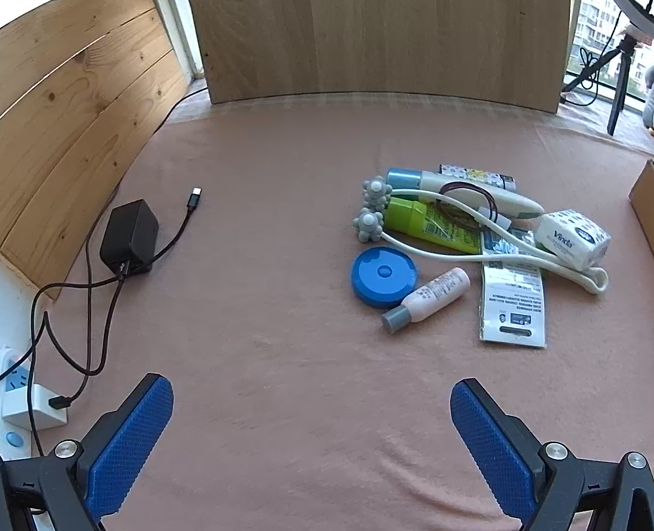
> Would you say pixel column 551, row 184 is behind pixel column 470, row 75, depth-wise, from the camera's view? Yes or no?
No
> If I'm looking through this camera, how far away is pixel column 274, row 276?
271mm
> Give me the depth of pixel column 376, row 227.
250mm
